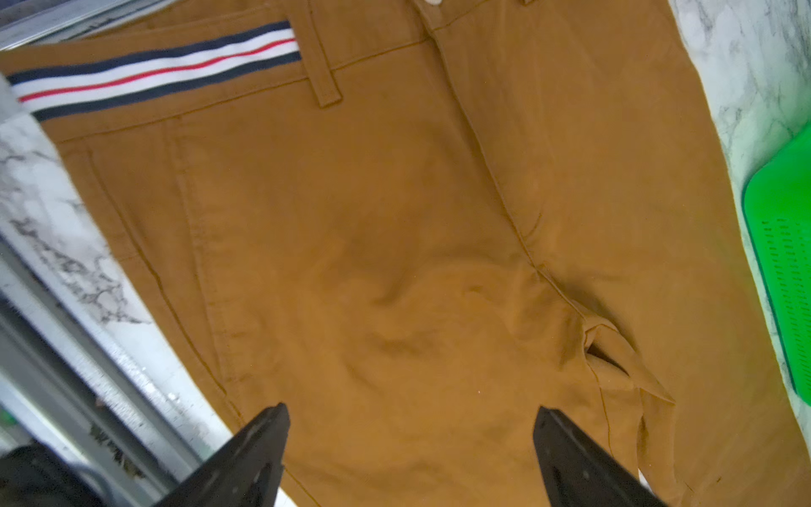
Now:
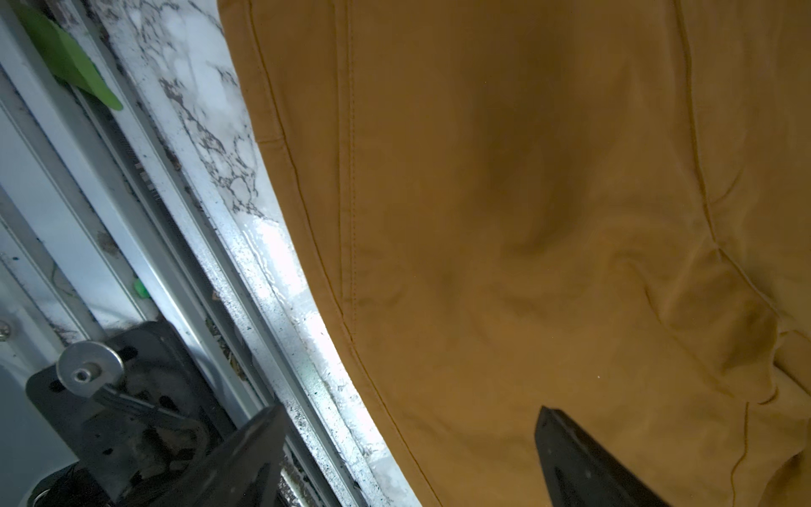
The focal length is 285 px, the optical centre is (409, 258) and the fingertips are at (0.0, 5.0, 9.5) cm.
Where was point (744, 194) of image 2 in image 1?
[549, 224]
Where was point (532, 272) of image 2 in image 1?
[396, 318]
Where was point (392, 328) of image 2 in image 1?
[277, 395]
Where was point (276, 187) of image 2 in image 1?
[141, 294]
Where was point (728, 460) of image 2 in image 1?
[602, 435]
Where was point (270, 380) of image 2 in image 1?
[172, 470]
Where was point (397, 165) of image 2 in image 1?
[251, 258]
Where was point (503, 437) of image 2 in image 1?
[405, 467]
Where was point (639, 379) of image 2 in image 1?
[513, 385]
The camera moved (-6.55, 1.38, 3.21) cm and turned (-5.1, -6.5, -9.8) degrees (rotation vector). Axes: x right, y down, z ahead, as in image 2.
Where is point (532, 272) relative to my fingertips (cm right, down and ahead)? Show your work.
Match in image 1: (396, 318)
Lens distortion: small
With the camera's turn undone = (396, 318) rotated by (5.1, 6.5, 9.8) degrees = (420, 292)
Disparity in x = 420 - 532 = -112 px
Pixels from centre = 420 - 409 = 11 px
Depth = (focal length * move right - pixels from centre * move ahead) / disparity = (285 * (-6.55) - 11 * 3.21) / (-112) = (-1866.75 - 35.31) / (-112) = -1902.06 / (-112) = 17.0 cm
Right of the camera = (x - centre x) * depth / focal length = (532 - 409) * 17.0 / 285 = 7.3 cm
Down from the camera = (y - centre y) * depth / focal length = (272 - 258) * 17.0 / 285 = 0.8 cm
Offset = (right, down, depth) - fingertips = (7.3, 0.8, 17.0) - (0.0, 5.0, 9.5) = (7.3, -4.2, 7.5) cm
Between the fingers? no
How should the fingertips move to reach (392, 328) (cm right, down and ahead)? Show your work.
Match in image 1: (277, 395)
Lens distortion: small
With the camera's turn undone = (277, 395) rotated by (5.1, 6.5, 9.8) degrees = (301, 340)
Disparity in x = 301 - 392 = -91 px
Pixels from centre = 301 - 409 = -108 px
Depth = (focal length * move right - pixels from centre * move ahead) / disparity = (285 * (-6.55) - (-108) * 3.21) / (-91) = (-1866.75 - (-346.68)) / (-91) = -1520.07 / (-91) = 16.7 cm
Right of the camera ≈ -1.0 cm
Down from the camera ≈ 3.9 cm
Offset = (right, down, depth) - fingertips = (-1.0, 3.9, 16.7) - (0.0, 5.0, 9.5) = (-1.0, -1.1, 7.2) cm
Between the fingers? no
